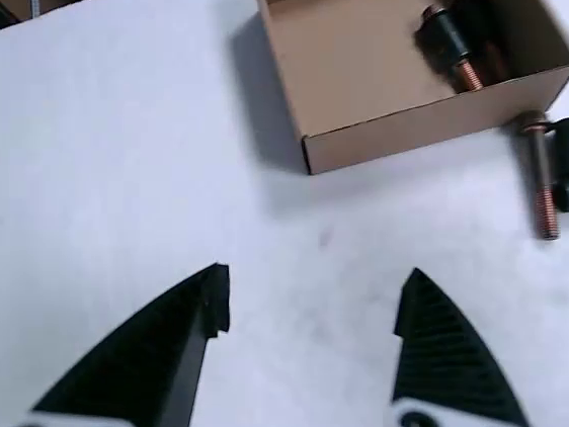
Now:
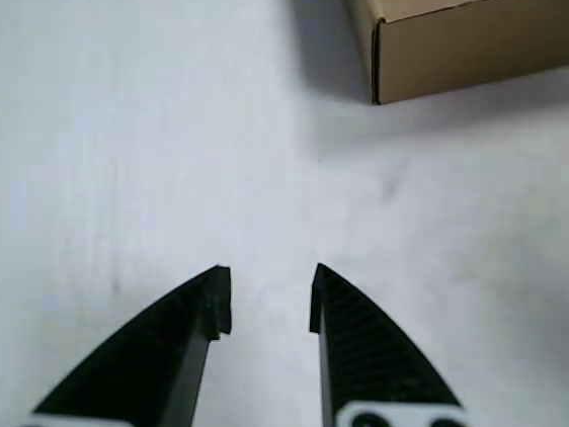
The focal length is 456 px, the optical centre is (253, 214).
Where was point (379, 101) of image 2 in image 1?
[312, 174]
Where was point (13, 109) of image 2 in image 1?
[30, 185]
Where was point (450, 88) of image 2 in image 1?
[360, 161]
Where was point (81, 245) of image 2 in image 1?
[104, 294]
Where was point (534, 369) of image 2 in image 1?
hidden
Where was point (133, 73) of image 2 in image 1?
[125, 152]
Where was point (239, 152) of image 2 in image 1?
[215, 215]
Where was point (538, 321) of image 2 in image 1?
hidden
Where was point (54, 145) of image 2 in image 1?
[70, 215]
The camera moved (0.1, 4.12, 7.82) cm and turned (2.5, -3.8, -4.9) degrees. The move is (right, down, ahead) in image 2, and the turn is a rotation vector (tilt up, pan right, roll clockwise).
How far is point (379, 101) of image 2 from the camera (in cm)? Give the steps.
In image 1: (312, 174)
Lens distortion: small
With the camera's turn undone = (312, 174) rotated by (-2.5, 3.8, 4.9) degrees = (345, 200)
Disparity in y = 200 - 101 = 99 px
Pixels from centre = 200 - 214 = -14 px
Depth = (focal length × move down - pixels from centre × move ahead) / disparity = (456 × 4.12 - (-14) × 7.82) / 99 = (1878.72 - (-109.48)) / 99 = 1988.2 / 99 = 20.1 cm
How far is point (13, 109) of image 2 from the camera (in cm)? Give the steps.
In image 1: (30, 185)
Lens distortion: small
With the camera's turn undone = (30, 185) rotated by (-2.5, 3.8, 4.9) degrees = (69, 188)
Disparity in y = 188 - 109 = 79 px
Pixels from centre = 188 - 214 = -26 px
Depth = (focal length × move down - pixels from centre × move ahead) / disparity = (456 × 4.12 - (-26) × 7.82) / 79 = (1878.72 - (-203.32)) / 79 = 2082.04 / 79 = 26.4 cm
